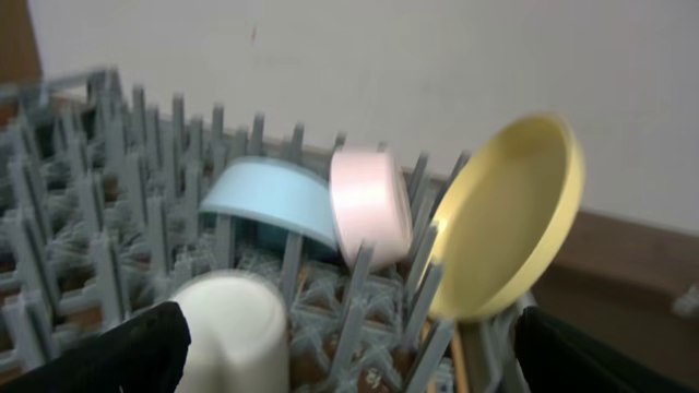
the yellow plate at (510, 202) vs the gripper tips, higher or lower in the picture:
higher
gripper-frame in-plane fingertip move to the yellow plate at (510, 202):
right: 136 mm / down: 65 mm
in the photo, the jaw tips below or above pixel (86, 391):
above
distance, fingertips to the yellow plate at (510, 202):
250 mm
